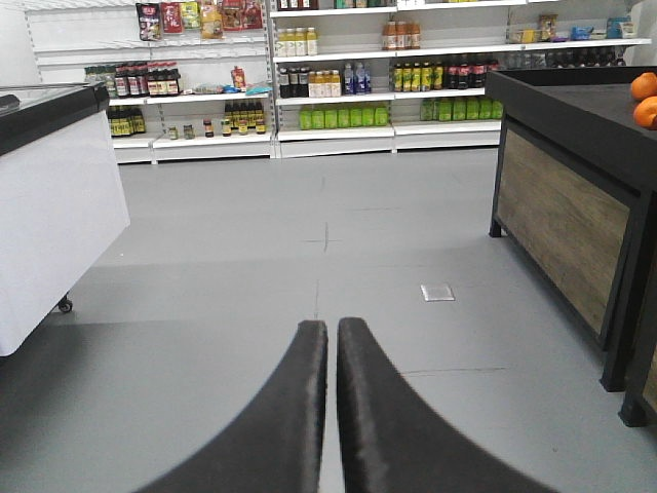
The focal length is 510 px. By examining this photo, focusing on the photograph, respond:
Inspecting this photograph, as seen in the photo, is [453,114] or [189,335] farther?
[453,114]

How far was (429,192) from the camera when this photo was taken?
10.111 feet

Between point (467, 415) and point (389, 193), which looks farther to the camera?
point (389, 193)

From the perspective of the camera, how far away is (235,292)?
2072mm

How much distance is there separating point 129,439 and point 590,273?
1388 mm

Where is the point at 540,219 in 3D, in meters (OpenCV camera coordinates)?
(0.779, -0.045, 1.867)

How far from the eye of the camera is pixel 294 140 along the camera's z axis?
3.922m

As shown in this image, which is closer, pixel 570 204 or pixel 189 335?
pixel 570 204

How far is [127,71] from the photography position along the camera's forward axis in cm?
391.1

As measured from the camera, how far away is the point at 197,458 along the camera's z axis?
0.209 ft

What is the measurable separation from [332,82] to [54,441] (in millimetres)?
3055

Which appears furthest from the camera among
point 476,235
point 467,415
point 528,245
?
point 476,235

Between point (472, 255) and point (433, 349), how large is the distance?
29.20 inches

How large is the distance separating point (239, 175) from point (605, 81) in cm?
231.6

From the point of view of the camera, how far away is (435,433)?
0.242 ft

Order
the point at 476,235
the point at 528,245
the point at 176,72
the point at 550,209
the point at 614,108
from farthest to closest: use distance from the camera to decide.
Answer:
1. the point at 176,72
2. the point at 476,235
3. the point at 528,245
4. the point at 550,209
5. the point at 614,108

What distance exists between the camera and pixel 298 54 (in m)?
3.753

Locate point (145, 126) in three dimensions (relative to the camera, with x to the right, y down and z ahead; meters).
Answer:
(-1.489, -0.859, 4.196)

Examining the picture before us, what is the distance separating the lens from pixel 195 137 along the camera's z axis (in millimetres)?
4048

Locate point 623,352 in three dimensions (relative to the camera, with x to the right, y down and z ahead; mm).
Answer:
(794, 325, 1373)

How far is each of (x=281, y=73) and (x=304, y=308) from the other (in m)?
2.485

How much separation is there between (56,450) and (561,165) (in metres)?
1.706

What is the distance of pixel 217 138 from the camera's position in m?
3.990
